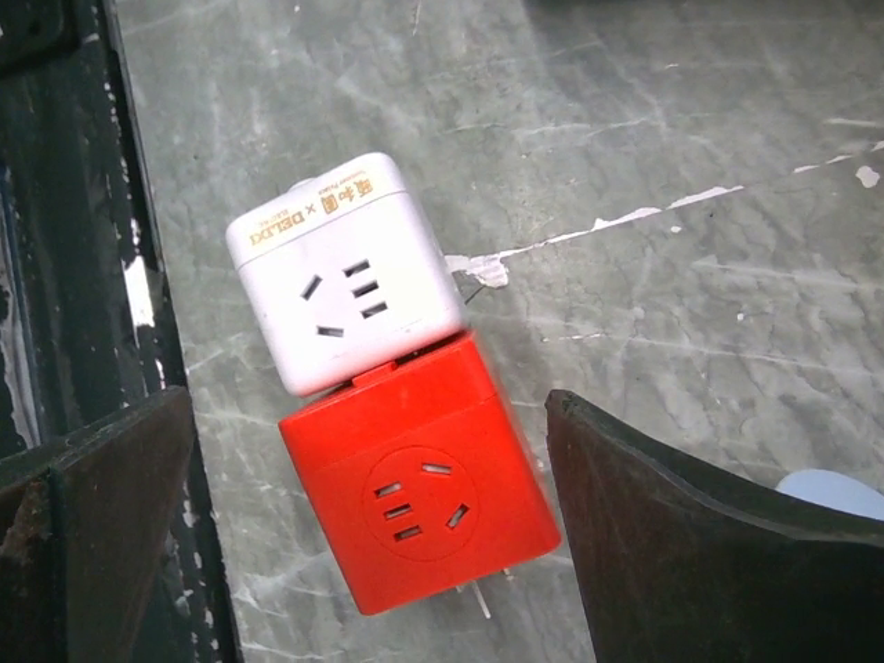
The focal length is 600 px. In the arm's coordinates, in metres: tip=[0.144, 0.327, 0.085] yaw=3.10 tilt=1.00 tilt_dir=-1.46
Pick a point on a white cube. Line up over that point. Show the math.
White cube: pixel (346, 270)
Spot straight below the gripper: (375, 403)
Offset right in the picture ≈ -0.011 m
Offset up in the picture ≈ 0.038 m
Picture right, in the arm's axes = (cos(yaw), sin(yaw)) = (cos(3.10), sin(3.10)) = (-0.999, 0.042)
Picture up, in the arm's axes = (-sin(yaw), cos(yaw)) = (-0.042, -0.999)
Move = offset right × picture right + offset up × picture up = -0.011 × (-0.999, 0.042) + 0.038 × (-0.042, -0.999) = (0.009, -0.038) m
New position = tip + move = (0.144, 0.327) + (0.009, -0.038) = (0.153, 0.289) m
Distance to move = √(0.009² + (-0.038)²) = 0.039 m
Lined up to begin with (within 0.02 m)? 0.039 ≥ 0.02, so no
